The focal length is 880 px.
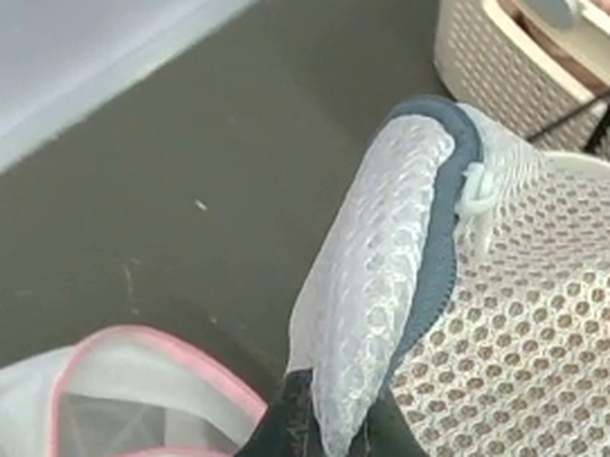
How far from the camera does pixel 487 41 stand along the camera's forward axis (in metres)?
0.589

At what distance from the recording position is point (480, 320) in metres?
0.149

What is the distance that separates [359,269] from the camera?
0.125 m

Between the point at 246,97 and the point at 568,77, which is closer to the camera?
the point at 568,77

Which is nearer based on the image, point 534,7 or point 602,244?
point 602,244

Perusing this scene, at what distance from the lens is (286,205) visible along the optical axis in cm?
64.6

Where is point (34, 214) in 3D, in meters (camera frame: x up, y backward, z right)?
(0.009, -0.643, -0.195)

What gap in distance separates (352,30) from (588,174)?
555 mm

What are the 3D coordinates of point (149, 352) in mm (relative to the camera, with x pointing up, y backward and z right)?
(-74, -526, -93)

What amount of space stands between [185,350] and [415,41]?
1.095ft

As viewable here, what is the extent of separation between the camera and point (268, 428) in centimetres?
11.3

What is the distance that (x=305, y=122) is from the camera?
67.9 cm

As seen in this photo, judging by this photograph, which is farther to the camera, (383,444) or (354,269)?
(354,269)

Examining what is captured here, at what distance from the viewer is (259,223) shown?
63.9 cm

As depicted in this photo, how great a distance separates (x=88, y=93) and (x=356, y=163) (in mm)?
215

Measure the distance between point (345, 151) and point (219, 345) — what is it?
17.8cm

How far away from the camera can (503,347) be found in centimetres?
14.7
